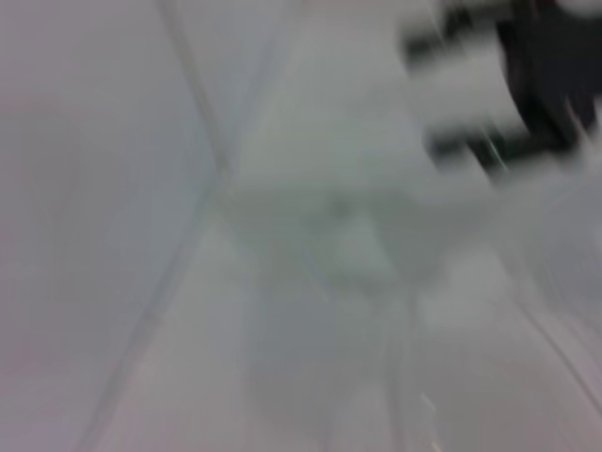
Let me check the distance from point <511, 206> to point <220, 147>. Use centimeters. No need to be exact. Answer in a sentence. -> Measured in 3D, the distance from point <511, 206> to point <220, 147> is 24 cm.
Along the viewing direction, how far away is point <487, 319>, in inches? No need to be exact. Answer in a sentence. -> From the lens, point <487, 319> is about 16 in away.
